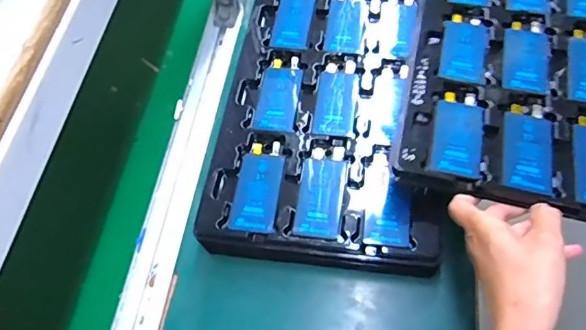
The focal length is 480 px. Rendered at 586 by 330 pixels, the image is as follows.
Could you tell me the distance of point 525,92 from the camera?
436 millimetres

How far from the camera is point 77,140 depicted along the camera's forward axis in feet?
1.890

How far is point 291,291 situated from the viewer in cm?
47.2

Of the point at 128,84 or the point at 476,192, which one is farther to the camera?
the point at 128,84

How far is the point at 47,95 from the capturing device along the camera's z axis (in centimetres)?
35.6

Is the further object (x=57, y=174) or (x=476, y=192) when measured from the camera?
(x=57, y=174)

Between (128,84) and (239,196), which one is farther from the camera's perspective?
(128,84)

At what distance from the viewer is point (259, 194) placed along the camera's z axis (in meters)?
0.465

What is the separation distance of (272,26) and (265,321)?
0.326 metres

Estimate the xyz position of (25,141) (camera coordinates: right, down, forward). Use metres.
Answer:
(-0.182, -0.016, 0.344)

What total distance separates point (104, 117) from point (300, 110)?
0.253 m

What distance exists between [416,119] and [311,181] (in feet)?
0.386

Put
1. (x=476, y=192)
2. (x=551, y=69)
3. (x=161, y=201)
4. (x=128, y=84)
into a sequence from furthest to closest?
(x=128, y=84)
(x=161, y=201)
(x=551, y=69)
(x=476, y=192)

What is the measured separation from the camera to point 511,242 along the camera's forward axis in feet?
1.055

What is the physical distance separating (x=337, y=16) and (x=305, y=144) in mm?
173

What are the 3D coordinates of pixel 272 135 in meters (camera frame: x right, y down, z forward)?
(-0.020, -0.030, 0.492)

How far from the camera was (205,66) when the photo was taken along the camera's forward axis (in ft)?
1.982

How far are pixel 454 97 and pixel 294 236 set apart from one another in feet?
0.661

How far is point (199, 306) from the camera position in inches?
18.71

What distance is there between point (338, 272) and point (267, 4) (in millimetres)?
320

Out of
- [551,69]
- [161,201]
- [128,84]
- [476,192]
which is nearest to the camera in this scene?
[476,192]

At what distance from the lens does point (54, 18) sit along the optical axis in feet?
1.146

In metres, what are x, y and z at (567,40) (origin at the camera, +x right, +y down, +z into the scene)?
(0.279, -0.126, 0.458)
